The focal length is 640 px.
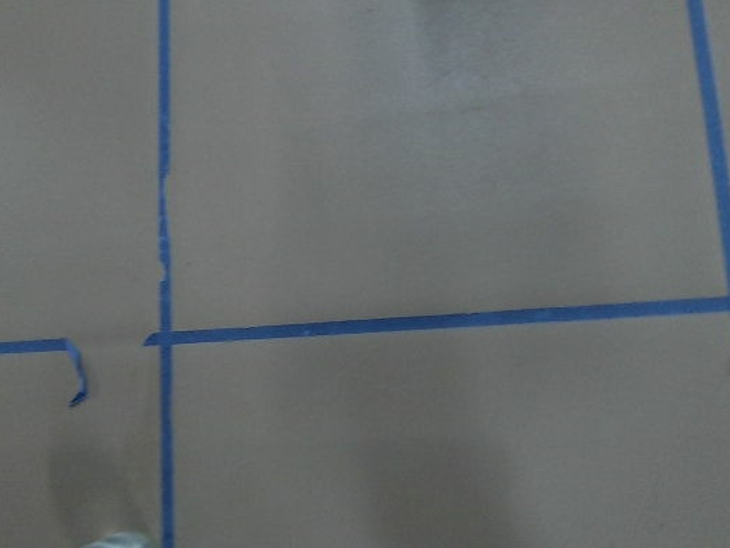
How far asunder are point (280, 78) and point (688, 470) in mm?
400

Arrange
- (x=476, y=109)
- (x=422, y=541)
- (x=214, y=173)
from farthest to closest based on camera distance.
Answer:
(x=214, y=173) → (x=476, y=109) → (x=422, y=541)

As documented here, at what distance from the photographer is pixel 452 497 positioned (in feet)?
1.446

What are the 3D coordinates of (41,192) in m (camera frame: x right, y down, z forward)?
(-0.273, -0.069, 0.530)

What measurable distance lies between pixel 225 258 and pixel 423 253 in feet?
0.498

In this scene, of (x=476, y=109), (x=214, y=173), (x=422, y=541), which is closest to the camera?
(x=422, y=541)

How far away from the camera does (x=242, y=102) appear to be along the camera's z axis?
50.7 cm

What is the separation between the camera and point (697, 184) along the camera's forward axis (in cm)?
44.0

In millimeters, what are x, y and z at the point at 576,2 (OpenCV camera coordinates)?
(152, -196, 471)

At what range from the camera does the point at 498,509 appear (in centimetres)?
43.5

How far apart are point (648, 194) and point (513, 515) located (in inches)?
9.24

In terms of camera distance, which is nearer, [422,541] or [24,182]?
[422,541]

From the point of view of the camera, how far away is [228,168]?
0.502m

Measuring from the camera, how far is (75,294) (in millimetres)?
512

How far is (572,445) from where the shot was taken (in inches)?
17.02

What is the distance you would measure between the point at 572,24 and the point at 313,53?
192mm

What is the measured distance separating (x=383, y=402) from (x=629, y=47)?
304 mm

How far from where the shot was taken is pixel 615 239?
0.445 meters

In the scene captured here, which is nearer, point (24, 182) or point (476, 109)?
point (476, 109)

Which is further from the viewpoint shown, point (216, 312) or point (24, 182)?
point (24, 182)

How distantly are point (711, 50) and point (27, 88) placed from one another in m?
0.538

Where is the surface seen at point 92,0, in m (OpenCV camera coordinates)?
(-0.235, -0.236, 0.546)

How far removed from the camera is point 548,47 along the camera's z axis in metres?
0.470
